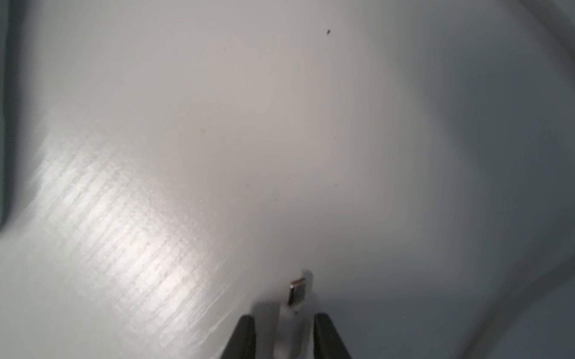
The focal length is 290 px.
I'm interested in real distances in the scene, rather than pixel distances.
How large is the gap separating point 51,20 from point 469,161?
0.467ft

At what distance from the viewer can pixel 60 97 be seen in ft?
0.282

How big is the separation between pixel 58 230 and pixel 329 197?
90mm

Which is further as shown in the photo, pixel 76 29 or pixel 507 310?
pixel 507 310

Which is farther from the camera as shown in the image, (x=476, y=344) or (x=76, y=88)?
(x=476, y=344)

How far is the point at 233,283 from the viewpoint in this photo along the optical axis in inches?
3.88

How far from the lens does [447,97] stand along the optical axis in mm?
97

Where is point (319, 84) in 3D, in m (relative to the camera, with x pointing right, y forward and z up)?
(0.010, 0.093, 0.029)

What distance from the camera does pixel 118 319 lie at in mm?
97

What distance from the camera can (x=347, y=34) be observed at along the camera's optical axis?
0.301 feet

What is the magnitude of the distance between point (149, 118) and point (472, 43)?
109mm

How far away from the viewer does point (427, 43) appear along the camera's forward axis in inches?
3.71

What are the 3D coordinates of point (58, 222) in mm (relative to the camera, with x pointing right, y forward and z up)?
(-75, 91, -13)

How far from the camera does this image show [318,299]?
101 millimetres

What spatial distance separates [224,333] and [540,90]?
0.432 feet

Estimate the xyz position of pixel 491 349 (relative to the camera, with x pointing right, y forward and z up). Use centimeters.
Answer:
(7.1, 10.7, -5.5)

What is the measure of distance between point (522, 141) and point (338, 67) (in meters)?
0.067

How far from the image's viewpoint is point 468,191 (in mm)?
101

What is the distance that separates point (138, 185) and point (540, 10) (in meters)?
0.143

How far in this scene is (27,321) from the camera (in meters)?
0.094
